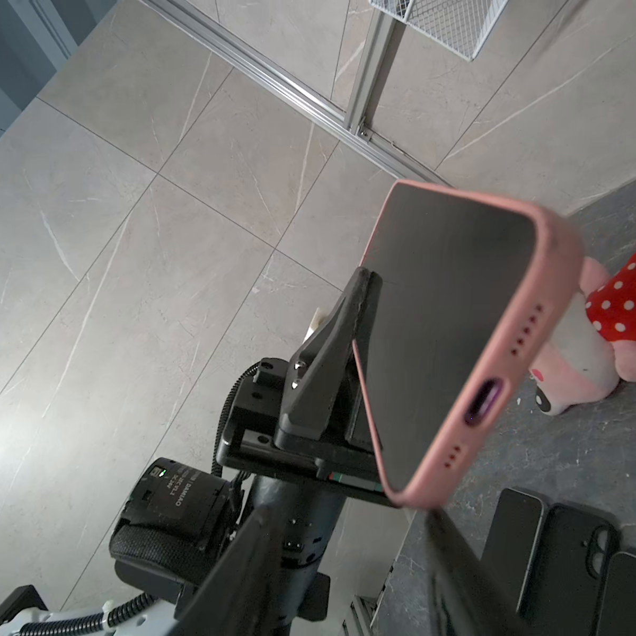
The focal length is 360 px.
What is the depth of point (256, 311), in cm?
65.6
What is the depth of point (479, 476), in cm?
49.6
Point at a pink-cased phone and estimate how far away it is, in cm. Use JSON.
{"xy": [546, 288], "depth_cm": 6.4}
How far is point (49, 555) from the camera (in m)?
0.54
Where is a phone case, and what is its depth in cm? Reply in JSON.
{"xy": [578, 535], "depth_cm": 32.3}
